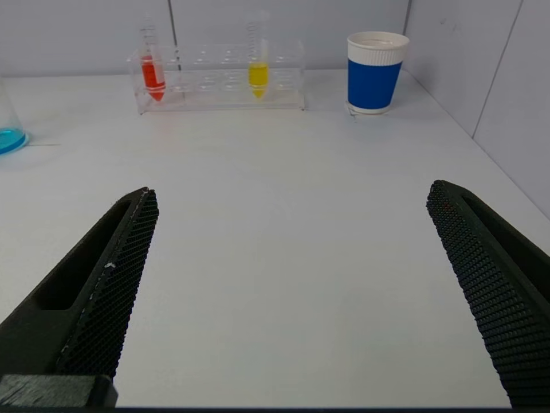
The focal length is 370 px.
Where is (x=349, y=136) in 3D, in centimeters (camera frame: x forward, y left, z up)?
(46.3, -9.1, 8.6)

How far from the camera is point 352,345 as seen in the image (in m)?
0.24

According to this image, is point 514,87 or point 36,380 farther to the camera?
point 514,87

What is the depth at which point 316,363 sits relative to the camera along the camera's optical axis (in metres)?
0.23

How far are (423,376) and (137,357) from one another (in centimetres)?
17.4

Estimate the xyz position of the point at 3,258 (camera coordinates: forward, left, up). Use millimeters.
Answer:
(297, 223, -43)

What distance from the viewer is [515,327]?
0.268 ft

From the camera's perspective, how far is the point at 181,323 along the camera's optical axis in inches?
9.80

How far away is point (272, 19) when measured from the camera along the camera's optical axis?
0.63 m

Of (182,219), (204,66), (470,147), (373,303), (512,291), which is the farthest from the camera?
(204,66)

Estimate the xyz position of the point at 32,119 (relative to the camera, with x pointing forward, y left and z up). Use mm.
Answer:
(512, 340, 122)

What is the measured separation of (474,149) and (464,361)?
0.933ft

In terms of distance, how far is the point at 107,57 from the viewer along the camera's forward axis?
655mm

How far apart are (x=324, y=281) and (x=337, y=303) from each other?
0.070 ft

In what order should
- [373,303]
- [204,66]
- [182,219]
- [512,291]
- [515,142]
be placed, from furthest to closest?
[204,66], [515,142], [182,219], [373,303], [512,291]

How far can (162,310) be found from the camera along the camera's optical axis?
0.26 meters

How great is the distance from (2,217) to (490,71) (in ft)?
1.72

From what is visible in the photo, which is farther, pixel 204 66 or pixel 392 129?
pixel 204 66

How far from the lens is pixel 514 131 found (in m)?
0.38

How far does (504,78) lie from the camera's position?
39.6 centimetres

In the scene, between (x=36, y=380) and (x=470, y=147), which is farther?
(x=470, y=147)

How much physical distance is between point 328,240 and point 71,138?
1.174 feet

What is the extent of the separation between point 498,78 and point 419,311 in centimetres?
29.1
